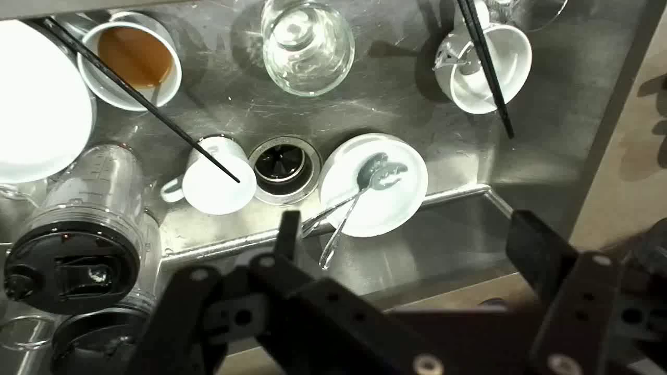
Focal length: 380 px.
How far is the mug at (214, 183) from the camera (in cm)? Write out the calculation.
Real size ≈ 9.8 cm
Edges: (187, 161), (243, 206)
Size in the image = √((243 − 187)² + (206 − 161)²) = 72 px
Depth = focal length × real size / size in the image = 380 × 9.8 / 72 = 51.7 cm
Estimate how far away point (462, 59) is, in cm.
52.6
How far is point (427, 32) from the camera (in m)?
0.546
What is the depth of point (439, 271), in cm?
59.2
